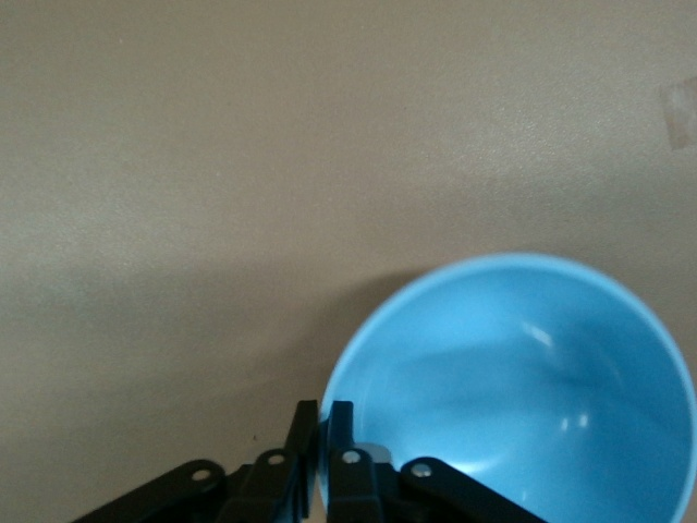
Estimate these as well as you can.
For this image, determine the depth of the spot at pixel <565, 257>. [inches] 7.8 inches, roughly.
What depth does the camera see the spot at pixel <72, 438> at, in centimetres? Looks like 20.4 centimetres.
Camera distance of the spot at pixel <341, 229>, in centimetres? It's 19.4 centimetres away.
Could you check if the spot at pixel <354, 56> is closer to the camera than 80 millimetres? No
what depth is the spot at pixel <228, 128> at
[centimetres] Maybe 18.9 centimetres.
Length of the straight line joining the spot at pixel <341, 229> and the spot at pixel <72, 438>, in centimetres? 16.6 centimetres
